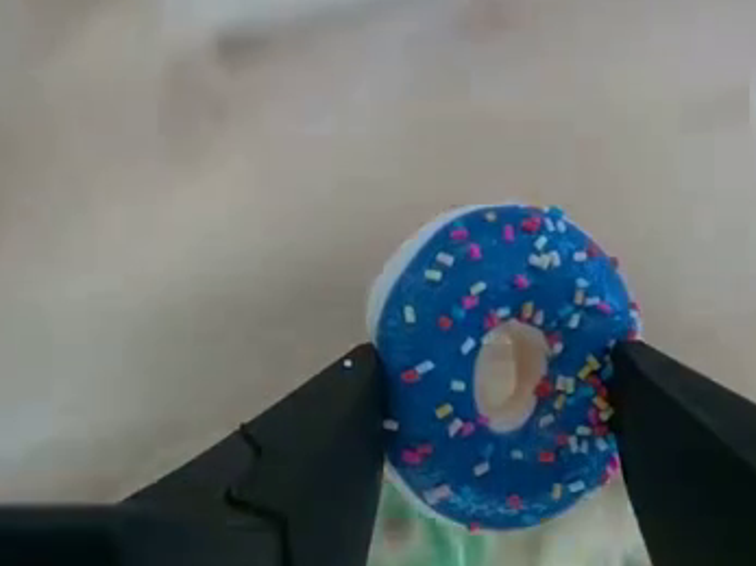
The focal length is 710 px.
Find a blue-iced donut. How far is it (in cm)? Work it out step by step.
Position in the image: (506, 266)
Edges: (504, 205), (504, 527)
Size in the image = 527 - 205 = 322 px
Actual size ≈ 4.8 cm
Distance from the camera = focal length * actual size / size in the image = 710 * 4.8 / 322 = 10.6 cm
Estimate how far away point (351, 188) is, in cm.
16.7
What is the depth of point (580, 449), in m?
0.104
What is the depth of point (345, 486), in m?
0.077
